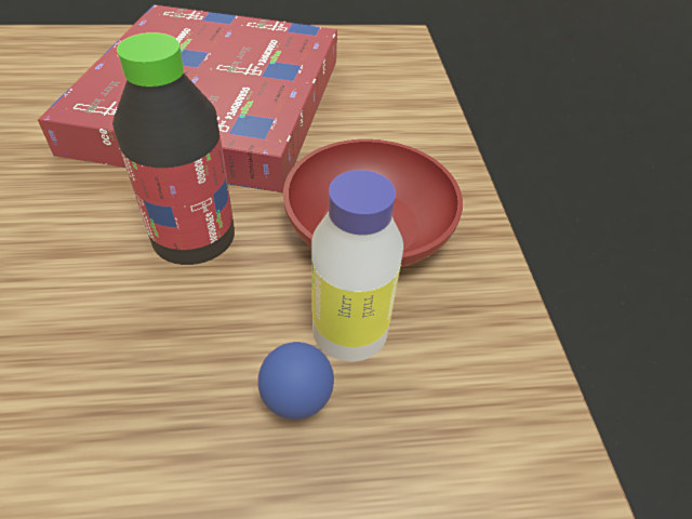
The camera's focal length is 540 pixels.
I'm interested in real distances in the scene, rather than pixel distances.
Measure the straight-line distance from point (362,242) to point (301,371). About 70 millimeters.
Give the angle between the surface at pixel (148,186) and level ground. About 90°.
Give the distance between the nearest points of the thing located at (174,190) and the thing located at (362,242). About 80 millimeters.
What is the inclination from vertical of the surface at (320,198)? About 57°.
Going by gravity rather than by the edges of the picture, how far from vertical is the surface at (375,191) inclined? About 90°.
